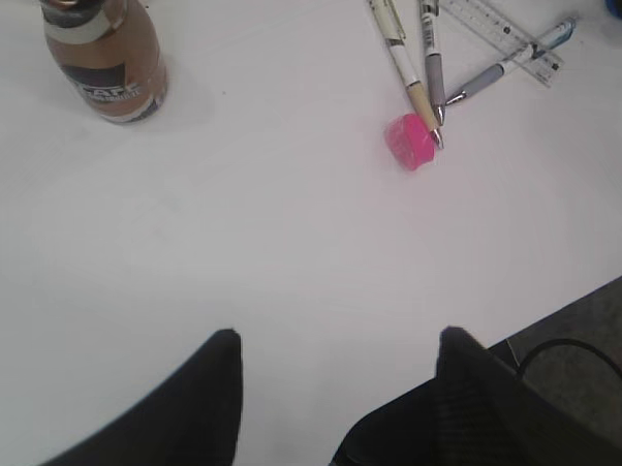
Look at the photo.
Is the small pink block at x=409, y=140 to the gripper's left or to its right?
right
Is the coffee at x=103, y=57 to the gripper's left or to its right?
left
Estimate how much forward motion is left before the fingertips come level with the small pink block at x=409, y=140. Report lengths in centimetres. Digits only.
26
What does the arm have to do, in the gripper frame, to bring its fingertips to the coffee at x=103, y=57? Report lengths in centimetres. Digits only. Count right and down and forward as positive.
(-12, -6, 18)
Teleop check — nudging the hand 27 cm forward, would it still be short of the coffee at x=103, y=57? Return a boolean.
False
